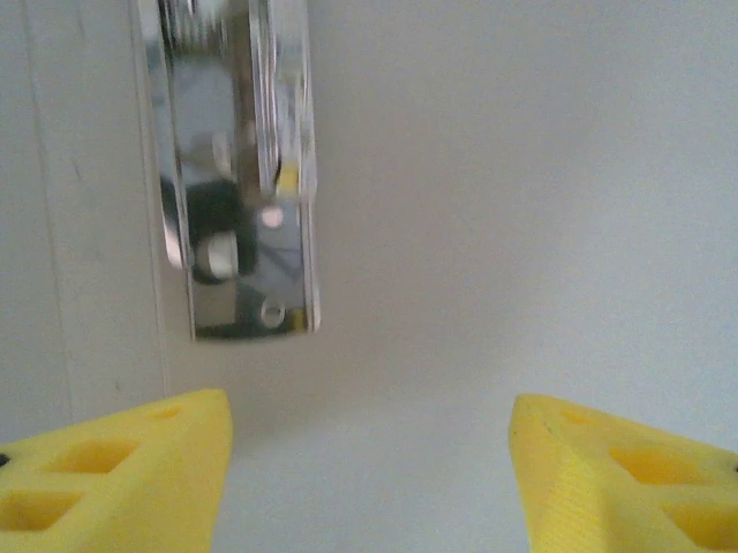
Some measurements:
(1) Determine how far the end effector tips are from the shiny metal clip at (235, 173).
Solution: Measured from the fingertips, the shiny metal clip at (235, 173) is 2.5 inches away.
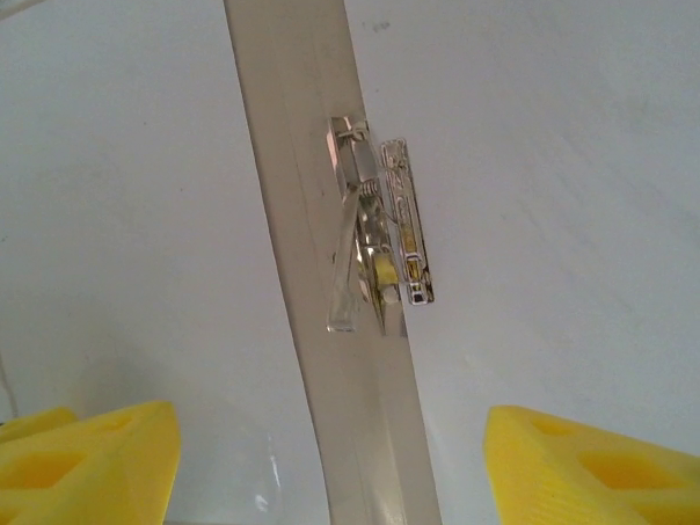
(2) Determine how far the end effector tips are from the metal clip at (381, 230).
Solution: Measured from the fingertips, the metal clip at (381, 230) is 4.7 inches away.
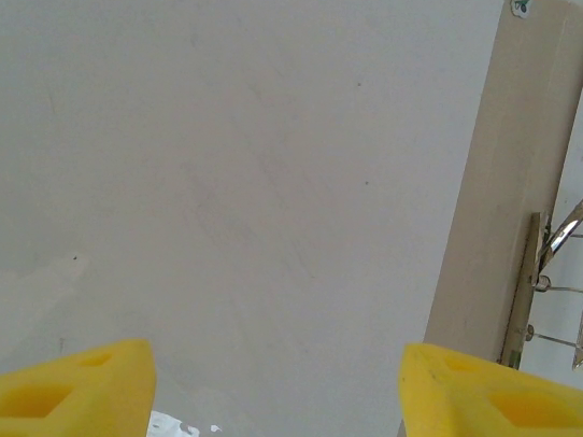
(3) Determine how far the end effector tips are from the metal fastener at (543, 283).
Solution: Measured from the fingertips, the metal fastener at (543, 283) is 6.9 inches away.
